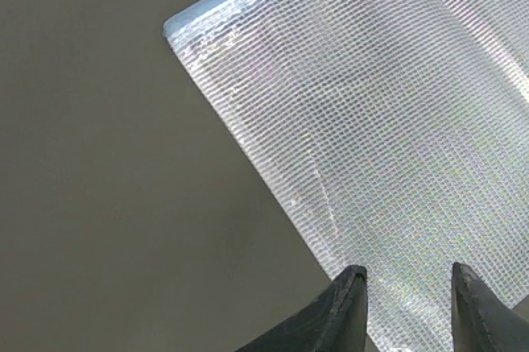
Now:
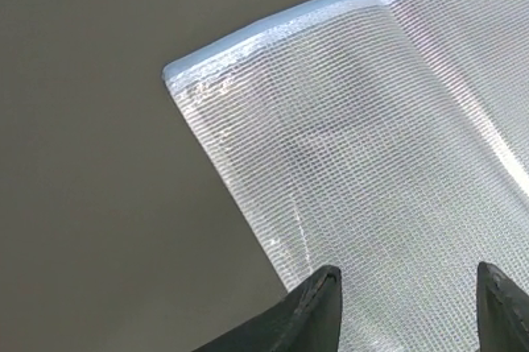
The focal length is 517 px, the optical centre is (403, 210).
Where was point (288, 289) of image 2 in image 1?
[313, 251]
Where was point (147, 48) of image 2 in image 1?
[144, 2]
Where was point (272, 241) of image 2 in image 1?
[293, 202]
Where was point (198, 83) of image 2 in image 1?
[202, 37]
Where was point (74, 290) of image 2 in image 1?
[90, 264]
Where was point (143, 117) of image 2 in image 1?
[146, 78]
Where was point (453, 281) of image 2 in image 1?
[486, 234]
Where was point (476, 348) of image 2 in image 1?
[516, 303]
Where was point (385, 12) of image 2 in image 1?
out of view
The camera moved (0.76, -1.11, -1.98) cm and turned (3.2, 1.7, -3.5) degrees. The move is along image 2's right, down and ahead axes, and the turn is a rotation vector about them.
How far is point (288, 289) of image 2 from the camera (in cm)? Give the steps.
In image 1: (313, 251)
Lens distortion: small
Corrected for the turn = (313, 251) rotated by (-3.2, -1.7, 3.5) degrees = (293, 274)
Disparity in y = 274 - 289 = -15 px
Pixels from centre = 274 - 210 = 64 px
Depth = (focal length * move down - pixels from centre * move ahead) / disparity = (517 * (-1.11) - 64 * (-1.98)) / (-15) = (-573.87 - (-126.72)) / (-15) = -447.15 / (-15) = 29.8 cm
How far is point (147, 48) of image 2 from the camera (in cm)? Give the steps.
In image 1: (144, 2)
Lens distortion: small
Corrected for the turn = (144, 2) rotated by (-3.2, -1.7, 3.5) degrees = (143, 16)
Disparity in y = 16 - 48 = -32 px
Pixels from centre = 16 - 210 = -194 px
Depth = (focal length * move down - pixels from centre * move ahead) / disparity = (517 * (-1.11) - (-194) * (-1.98)) / (-32) = (-573.87 - 384.12) / (-32) = -957.99 / (-32) = 29.9 cm
